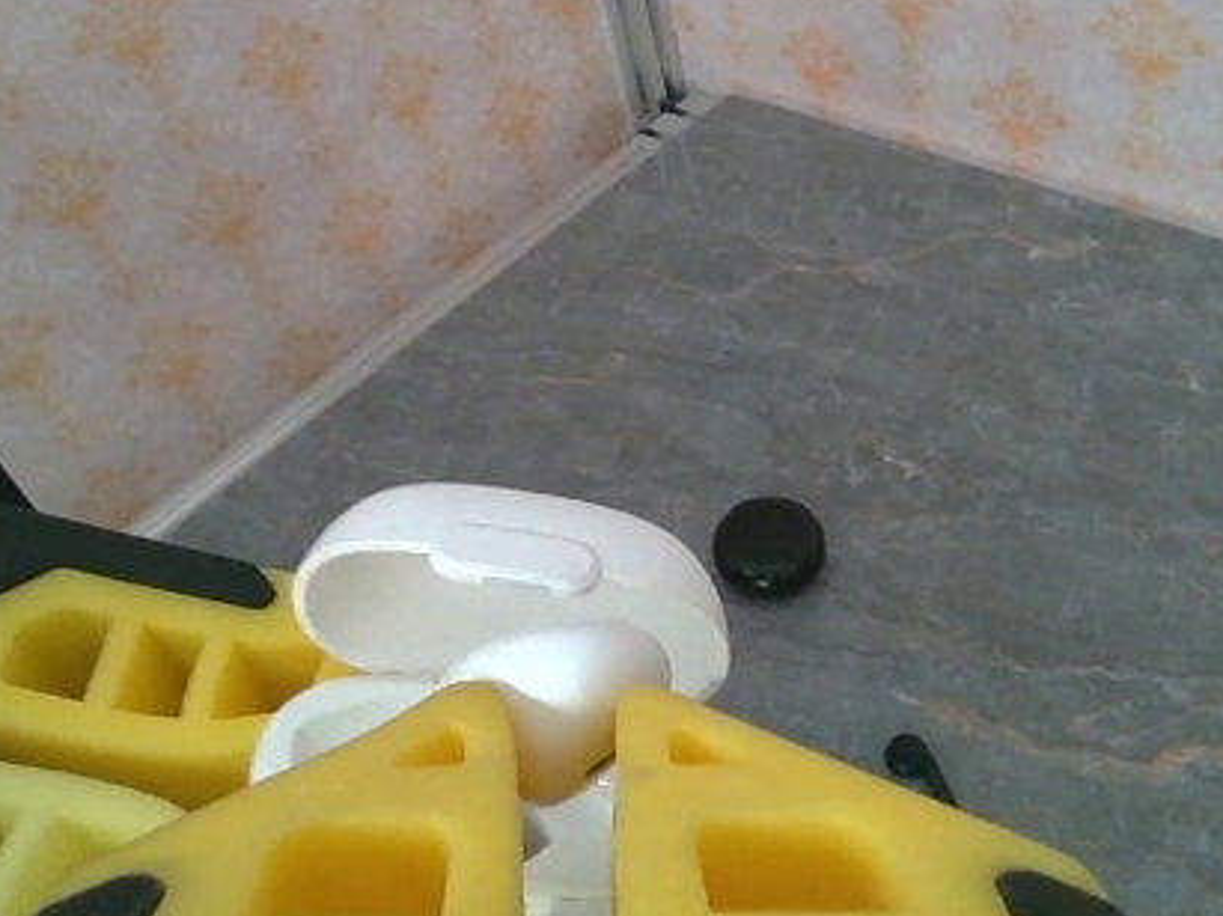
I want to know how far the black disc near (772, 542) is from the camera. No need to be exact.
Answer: That's 20 inches.
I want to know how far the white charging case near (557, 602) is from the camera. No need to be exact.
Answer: That's 5 inches.
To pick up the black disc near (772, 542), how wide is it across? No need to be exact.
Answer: About 2 inches.
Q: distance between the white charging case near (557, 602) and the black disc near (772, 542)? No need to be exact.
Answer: Just about 16 inches.
